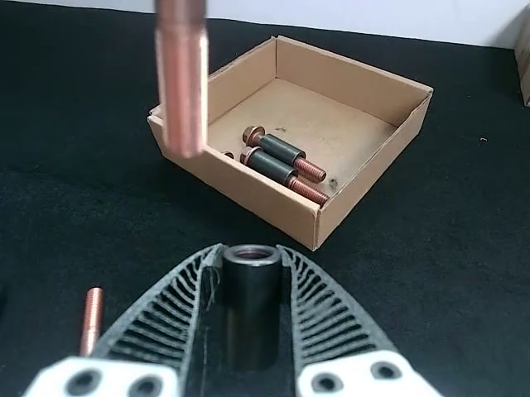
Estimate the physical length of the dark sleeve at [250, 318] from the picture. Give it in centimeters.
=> about 4.0 centimeters
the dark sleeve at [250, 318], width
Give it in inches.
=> about 0.7 inches
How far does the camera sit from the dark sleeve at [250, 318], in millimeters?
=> about 117 millimeters
